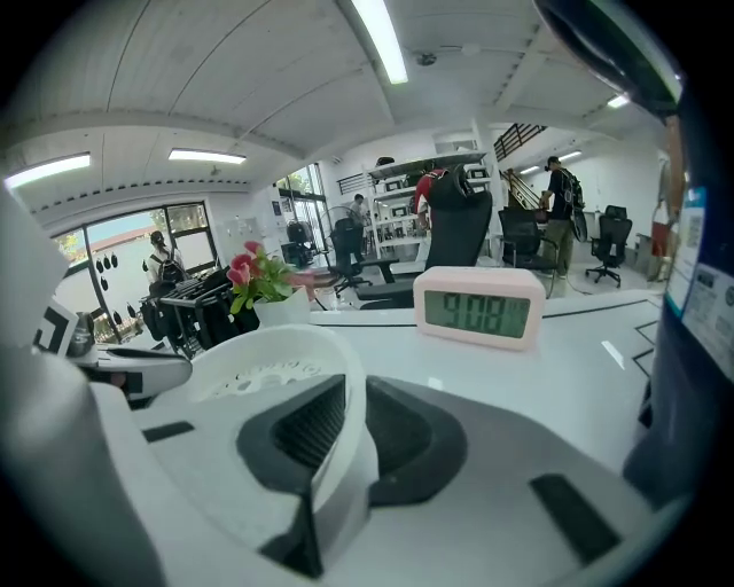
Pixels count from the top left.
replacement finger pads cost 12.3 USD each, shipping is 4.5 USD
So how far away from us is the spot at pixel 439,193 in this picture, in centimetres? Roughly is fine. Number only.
71
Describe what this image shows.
A fisheye gripper view of a white table with a white basket-like container, a pink digital clock and a small potted plant, with people and office chairs in a bright room behind.
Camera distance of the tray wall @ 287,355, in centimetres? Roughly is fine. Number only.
17
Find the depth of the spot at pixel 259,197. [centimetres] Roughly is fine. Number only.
375
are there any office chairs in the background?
Yes, several
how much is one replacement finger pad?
12.3 USD
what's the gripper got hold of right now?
The rim of a white basket-like container
